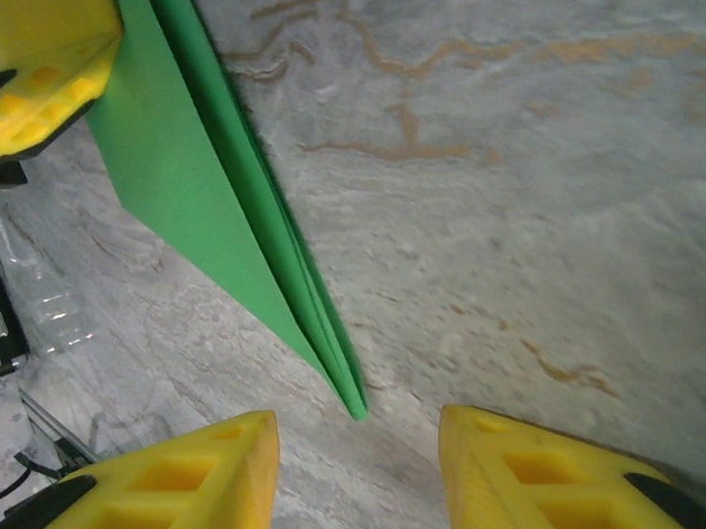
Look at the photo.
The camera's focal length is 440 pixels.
Given pixel (430, 225) and pixel (31, 122), return the one closer to the camera. Pixel (430, 225).
distance from camera to pixel (154, 122)? [cm] 14.2 cm.
Between pixel (430, 225) and pixel (58, 75), how far is it? [cm] 12.8 cm.
So how far away from us is pixel (58, 75) in this picture? [cm] 13.4 cm.
How far away does pixel (393, 434) sit from the point where this was shot? [cm] 11.1 cm.
Please report the distance between the lens and pixel (194, 29). [cm] 11.3 cm.
Please tell me the depth of pixel (426, 383) as seen from the camera. [cm] 9.8 cm.
How far from pixel (393, 434) is pixel (194, 29)? [cm] 11.7 cm.
